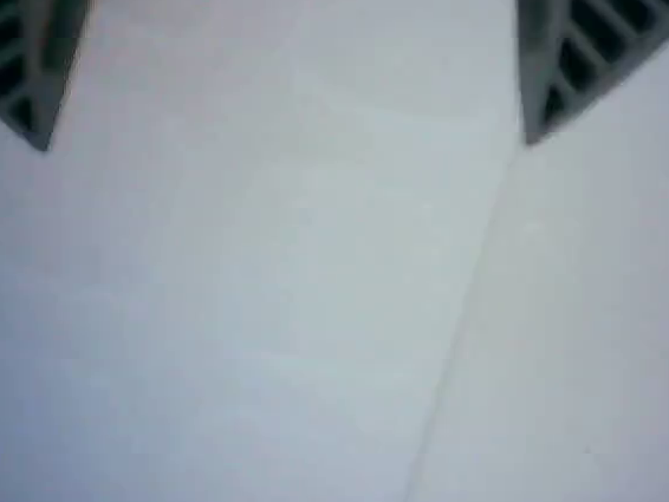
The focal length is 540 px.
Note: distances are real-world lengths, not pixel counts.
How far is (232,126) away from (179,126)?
0.092ft

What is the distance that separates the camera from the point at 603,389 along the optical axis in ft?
0.910

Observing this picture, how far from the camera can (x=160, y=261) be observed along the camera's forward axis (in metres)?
0.281

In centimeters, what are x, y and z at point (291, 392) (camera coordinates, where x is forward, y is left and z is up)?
(27.3, 2.2, -7.2)

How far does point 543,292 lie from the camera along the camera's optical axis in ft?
0.933

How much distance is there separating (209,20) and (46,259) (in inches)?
5.86

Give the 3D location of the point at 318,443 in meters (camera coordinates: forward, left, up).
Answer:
(0.270, 0.008, -0.096)

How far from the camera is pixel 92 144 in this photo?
0.284 meters

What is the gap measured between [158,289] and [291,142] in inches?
4.09

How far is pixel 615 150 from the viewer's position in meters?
0.292

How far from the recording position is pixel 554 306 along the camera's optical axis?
11.16 inches

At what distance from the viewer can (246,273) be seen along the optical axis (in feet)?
0.924

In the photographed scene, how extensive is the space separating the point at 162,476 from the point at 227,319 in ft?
0.267

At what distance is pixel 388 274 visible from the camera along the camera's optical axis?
0.284 m

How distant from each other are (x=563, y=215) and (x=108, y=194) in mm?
243

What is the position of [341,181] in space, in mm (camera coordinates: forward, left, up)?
(288, -3, 38)

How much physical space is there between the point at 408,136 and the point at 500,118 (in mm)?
49

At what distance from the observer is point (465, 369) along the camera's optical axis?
278mm
